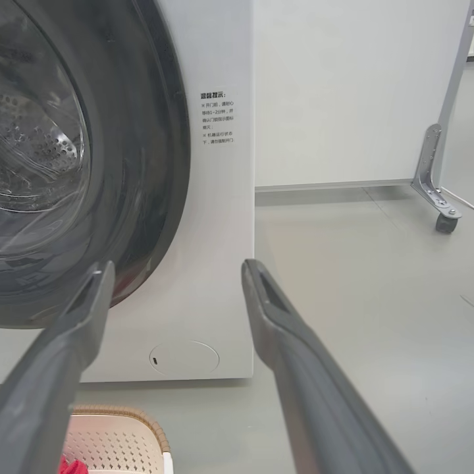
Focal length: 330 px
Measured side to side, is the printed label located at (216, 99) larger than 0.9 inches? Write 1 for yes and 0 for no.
1
